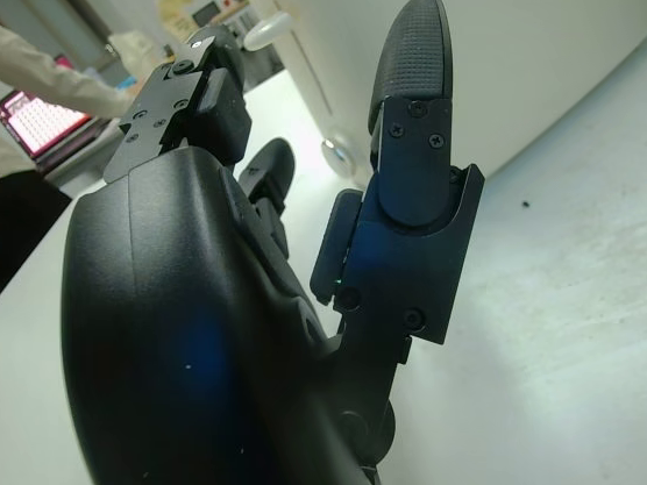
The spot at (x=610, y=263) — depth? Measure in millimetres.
127mm or so.
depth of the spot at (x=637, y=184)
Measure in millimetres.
141mm.
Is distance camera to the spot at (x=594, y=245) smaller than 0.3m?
Yes.
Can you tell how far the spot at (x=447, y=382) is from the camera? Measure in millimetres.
About 130mm from the camera.
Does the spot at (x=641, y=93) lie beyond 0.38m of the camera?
No.
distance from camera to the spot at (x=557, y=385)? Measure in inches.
The depth is 4.4in.
